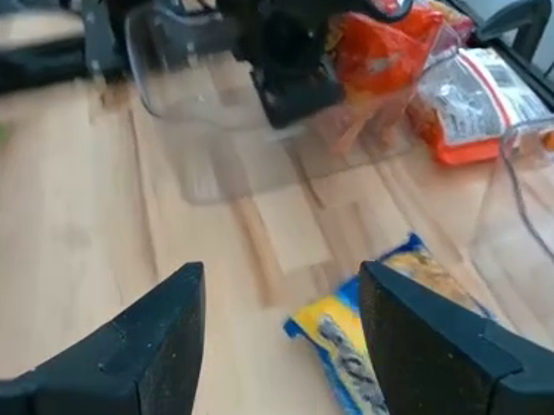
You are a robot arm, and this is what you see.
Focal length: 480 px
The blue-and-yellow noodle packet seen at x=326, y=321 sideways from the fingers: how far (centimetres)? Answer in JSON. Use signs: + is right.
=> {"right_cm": 4.2}
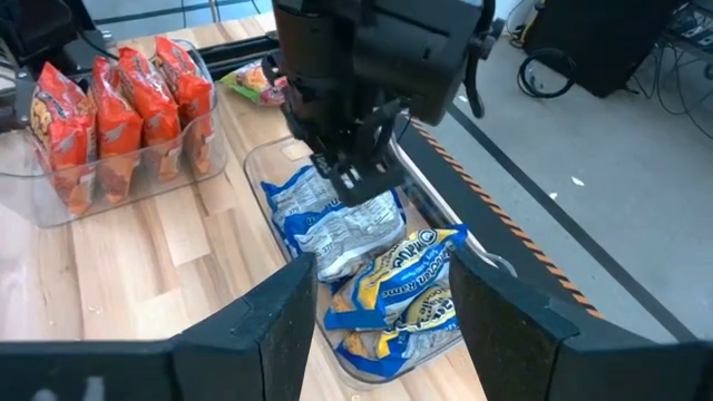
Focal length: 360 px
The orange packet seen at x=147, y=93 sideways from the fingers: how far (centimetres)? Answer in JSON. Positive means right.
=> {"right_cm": -24.8}
